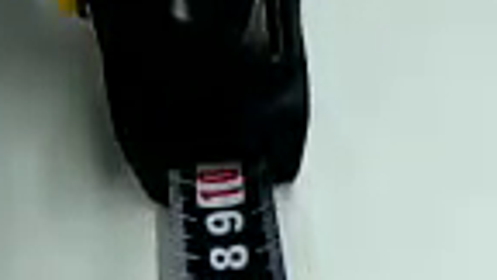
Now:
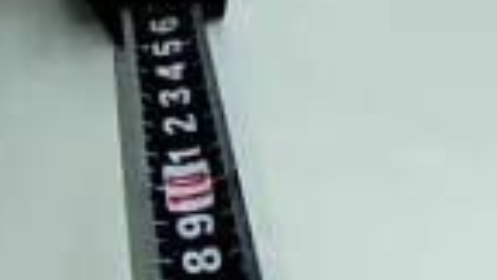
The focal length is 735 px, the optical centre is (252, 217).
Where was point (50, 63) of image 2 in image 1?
[75, 213]
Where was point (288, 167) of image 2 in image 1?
out of view
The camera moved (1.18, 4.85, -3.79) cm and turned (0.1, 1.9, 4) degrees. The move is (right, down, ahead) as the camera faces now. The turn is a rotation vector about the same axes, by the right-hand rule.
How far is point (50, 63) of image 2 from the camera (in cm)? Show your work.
Match in image 1: (75, 213)
Lens distortion: too large to triangulate
Estimated depth ~ 21.1 cm
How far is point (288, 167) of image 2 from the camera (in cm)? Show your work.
Match in image 1: out of view, so can't triangulate
Estimated depth ~ 18.0 cm
